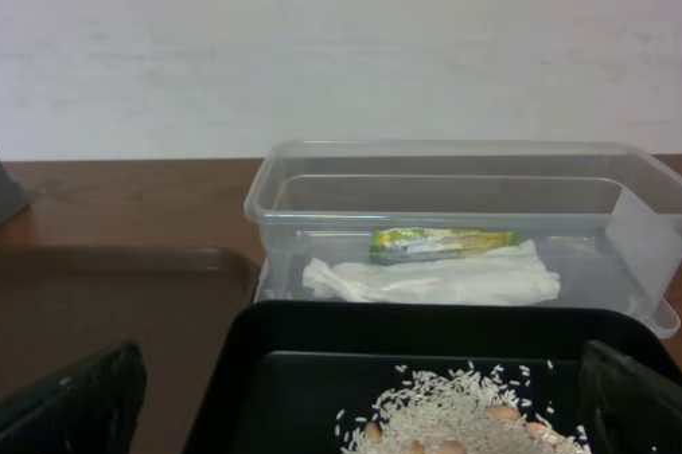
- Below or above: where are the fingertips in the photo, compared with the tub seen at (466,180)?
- below
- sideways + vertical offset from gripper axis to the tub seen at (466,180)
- right by 3.9 in, then down by 2.5 in
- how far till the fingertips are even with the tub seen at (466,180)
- 12.0 in
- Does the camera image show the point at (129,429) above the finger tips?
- no
